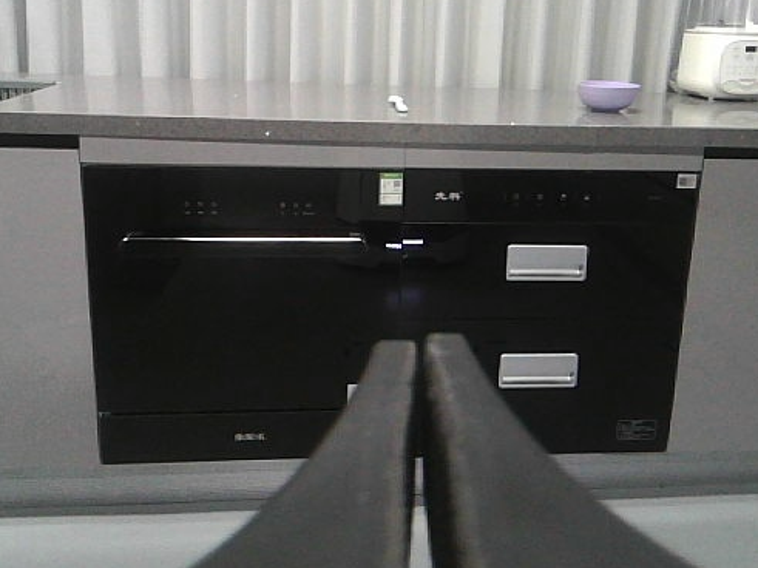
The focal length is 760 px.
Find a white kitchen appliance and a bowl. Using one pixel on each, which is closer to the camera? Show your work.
White kitchen appliance: at (732, 5), depth ≈ 191.2 cm
Bowl: at (602, 96), depth ≈ 158.6 cm
Compare the depths: 158.6 < 191.2
Closer to the camera: bowl
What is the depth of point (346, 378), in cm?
152.4
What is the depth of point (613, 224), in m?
1.502
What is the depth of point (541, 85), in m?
2.039
